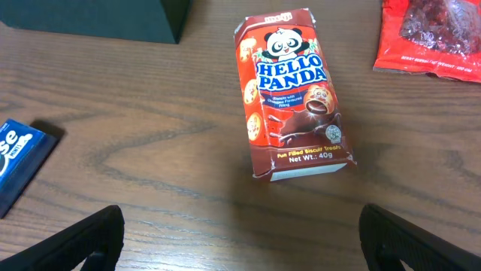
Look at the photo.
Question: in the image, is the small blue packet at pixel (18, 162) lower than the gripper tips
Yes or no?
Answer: No

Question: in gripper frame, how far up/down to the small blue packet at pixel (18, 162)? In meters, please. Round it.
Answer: Down 0.03 meters

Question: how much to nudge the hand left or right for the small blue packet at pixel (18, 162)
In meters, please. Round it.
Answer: Left 0.18 meters

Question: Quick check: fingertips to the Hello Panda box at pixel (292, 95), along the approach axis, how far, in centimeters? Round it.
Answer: 11 centimeters

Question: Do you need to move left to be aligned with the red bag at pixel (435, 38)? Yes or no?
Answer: No

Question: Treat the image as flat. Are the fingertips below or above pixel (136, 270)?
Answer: Above

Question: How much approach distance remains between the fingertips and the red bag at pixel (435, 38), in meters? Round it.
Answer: 0.16 meters

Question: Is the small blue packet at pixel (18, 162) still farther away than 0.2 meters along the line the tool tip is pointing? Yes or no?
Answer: No

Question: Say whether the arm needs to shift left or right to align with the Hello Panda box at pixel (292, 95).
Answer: Right

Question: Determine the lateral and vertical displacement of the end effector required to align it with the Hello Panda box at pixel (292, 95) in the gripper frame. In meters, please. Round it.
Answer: Right 0.04 meters / up 0.02 meters

